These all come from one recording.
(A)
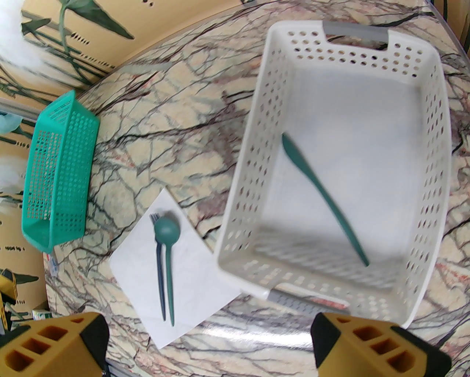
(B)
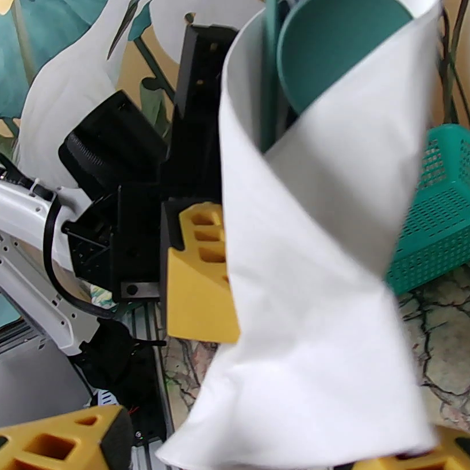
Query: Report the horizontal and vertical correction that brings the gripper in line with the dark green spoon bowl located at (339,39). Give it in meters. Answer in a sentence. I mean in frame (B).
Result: The horizontal and vertical correction to target the dark green spoon bowl located at (339,39) is 0.025 m right and 0.081 m up.
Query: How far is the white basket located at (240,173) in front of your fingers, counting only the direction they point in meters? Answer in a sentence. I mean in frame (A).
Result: The along-axis distance from the fingertips to the white basket located at (240,173) works out to 0.159 m.
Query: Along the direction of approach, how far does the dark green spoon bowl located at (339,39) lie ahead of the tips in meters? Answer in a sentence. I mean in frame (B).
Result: Counting only the direction the gripper points, the dark green spoon bowl located at (339,39) is ahead of the jaw tips by 0.043 m.
